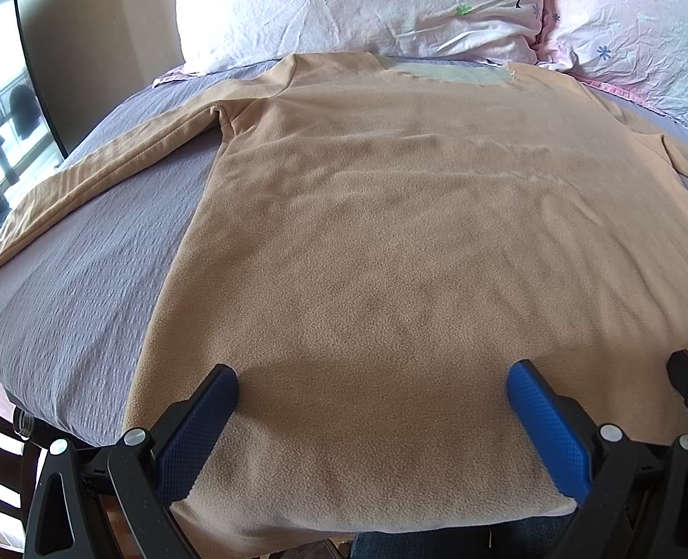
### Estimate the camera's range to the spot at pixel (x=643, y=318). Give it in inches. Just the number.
4.3

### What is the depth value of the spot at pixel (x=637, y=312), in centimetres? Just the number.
11.1

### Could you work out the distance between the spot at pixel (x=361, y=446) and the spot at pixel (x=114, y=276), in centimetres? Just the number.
16.2

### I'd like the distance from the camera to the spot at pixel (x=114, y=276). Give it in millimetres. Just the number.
157

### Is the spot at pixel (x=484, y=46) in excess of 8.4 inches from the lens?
yes

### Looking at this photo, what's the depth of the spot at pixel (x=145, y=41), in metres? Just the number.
0.452

